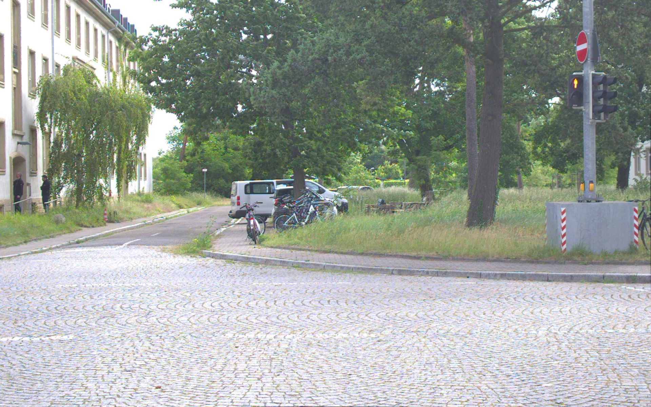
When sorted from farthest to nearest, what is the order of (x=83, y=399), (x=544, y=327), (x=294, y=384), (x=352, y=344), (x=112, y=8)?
(x=112, y=8) → (x=544, y=327) → (x=352, y=344) → (x=294, y=384) → (x=83, y=399)

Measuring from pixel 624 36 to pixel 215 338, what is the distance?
69.3ft

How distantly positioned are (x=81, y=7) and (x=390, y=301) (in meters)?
50.6

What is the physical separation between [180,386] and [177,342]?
248cm

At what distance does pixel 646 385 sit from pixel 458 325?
3.70m

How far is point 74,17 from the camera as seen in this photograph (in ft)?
197

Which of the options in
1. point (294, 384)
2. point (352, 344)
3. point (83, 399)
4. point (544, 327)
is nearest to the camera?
point (83, 399)

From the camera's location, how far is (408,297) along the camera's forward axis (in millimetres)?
15096

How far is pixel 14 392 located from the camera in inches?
340

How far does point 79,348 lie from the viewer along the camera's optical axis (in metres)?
10.8

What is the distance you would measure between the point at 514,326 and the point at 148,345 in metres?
3.93

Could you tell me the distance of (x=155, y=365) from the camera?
976 centimetres

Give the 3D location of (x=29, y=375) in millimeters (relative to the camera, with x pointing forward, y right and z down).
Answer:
(9288, -2351, 1395)

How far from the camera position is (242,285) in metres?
17.3

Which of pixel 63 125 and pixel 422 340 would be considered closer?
pixel 422 340

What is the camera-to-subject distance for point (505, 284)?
17291mm

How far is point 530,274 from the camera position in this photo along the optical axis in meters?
19.5

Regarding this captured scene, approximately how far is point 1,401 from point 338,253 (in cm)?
1644

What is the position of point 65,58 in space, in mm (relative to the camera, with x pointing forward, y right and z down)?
(57417, -12740, -6937)

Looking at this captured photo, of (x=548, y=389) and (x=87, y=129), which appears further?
(x=87, y=129)

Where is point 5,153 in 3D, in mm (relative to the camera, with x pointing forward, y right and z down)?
(45595, -12461, -1802)

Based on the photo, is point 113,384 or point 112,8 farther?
point 112,8

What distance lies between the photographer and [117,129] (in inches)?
1995
